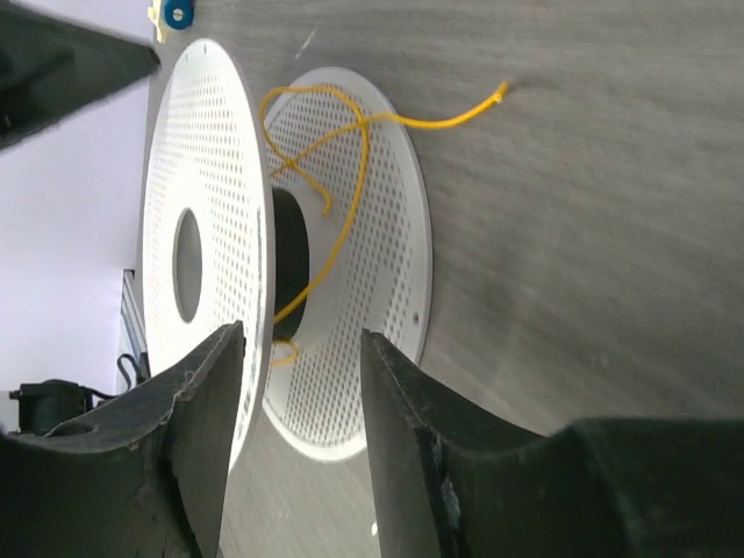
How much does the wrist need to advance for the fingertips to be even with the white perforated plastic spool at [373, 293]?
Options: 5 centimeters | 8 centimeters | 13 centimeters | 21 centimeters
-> 5 centimeters
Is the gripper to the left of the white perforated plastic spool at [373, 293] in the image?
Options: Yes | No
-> Yes
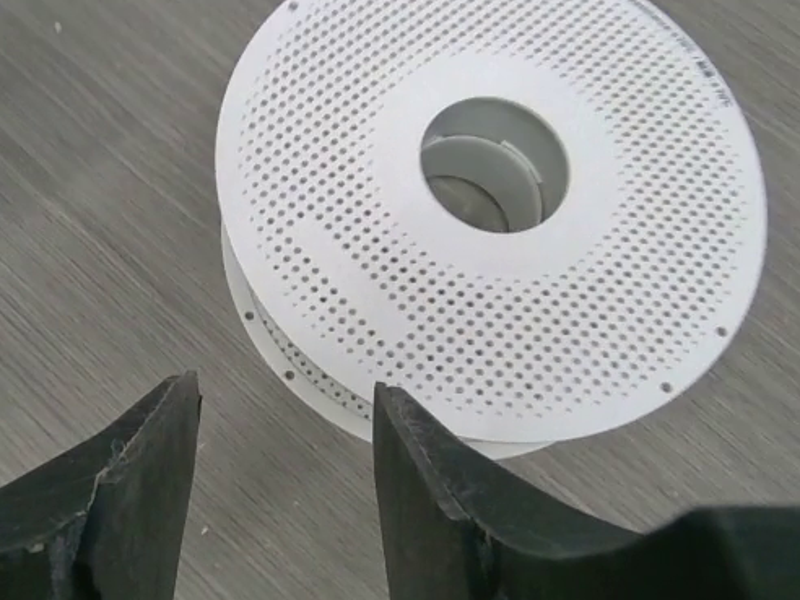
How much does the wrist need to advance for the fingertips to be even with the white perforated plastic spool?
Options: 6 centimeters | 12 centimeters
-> 6 centimeters
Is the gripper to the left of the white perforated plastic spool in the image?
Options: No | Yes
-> Yes
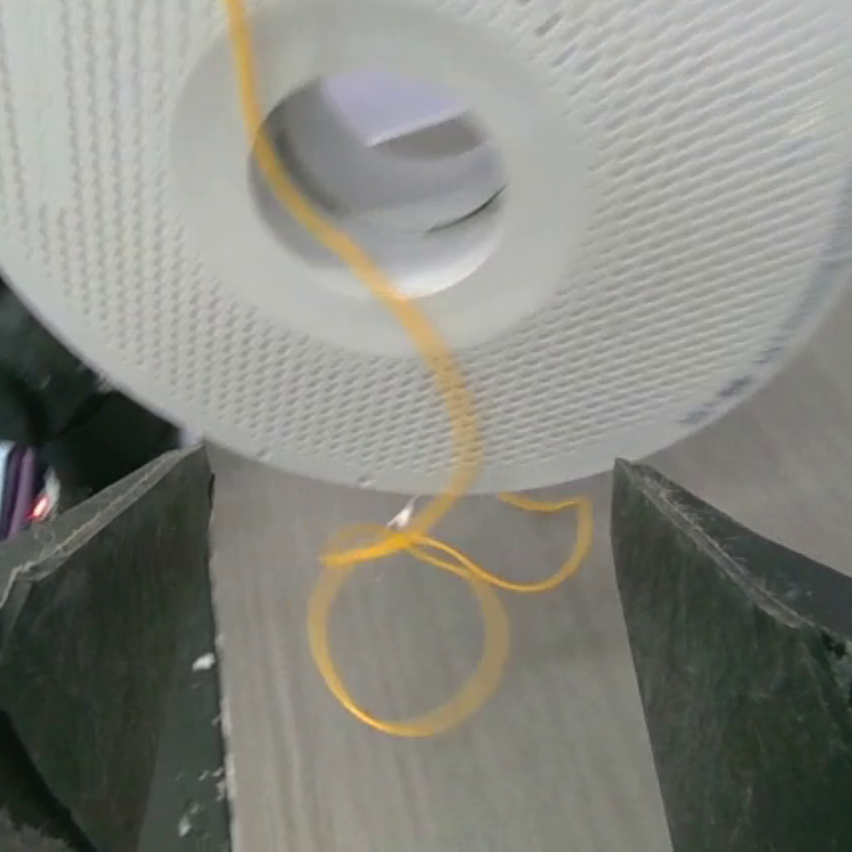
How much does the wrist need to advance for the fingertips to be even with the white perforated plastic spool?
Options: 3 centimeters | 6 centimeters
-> 6 centimeters
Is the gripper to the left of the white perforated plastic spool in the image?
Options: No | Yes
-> Yes
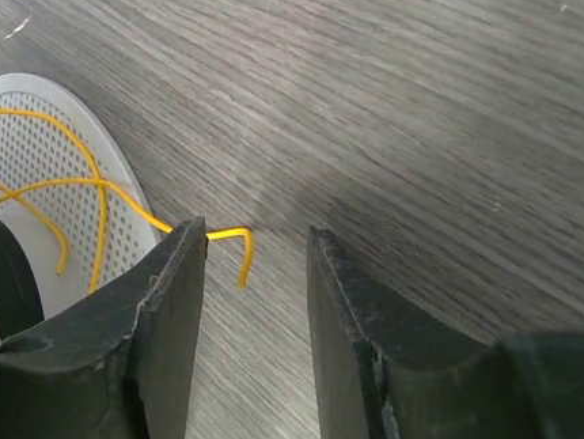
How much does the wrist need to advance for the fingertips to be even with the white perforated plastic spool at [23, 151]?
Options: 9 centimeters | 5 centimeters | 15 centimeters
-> 9 centimeters
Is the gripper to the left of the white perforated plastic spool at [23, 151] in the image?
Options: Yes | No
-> No
